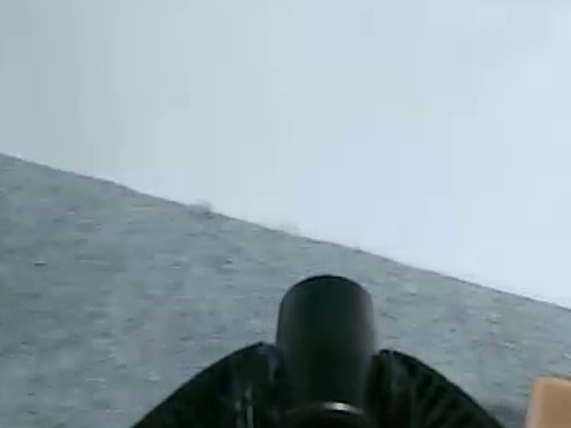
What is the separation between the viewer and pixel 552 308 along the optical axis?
1.482ft

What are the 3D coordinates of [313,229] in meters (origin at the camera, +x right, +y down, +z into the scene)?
(0.019, 0.011, 0.512)

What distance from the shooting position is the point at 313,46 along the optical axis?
1.530 ft

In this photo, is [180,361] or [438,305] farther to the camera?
[438,305]

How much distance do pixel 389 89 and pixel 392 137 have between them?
30 millimetres

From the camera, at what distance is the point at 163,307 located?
41.3 centimetres

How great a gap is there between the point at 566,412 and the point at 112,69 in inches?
14.71

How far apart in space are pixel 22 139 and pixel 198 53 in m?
0.170

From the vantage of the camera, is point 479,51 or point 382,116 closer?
point 479,51

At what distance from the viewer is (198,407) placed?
0.109 meters

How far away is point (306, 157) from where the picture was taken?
49.6cm

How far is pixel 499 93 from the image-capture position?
0.431m

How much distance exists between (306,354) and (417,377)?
18 millimetres

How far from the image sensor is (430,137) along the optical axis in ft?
1.500

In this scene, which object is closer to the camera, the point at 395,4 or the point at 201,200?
the point at 395,4

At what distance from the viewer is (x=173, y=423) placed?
10.5 centimetres

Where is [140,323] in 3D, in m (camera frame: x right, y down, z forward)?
(-0.075, 0.057, 0.397)

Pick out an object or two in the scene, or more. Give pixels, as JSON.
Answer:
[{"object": "short black tubular sleeve", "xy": [326, 325]}]
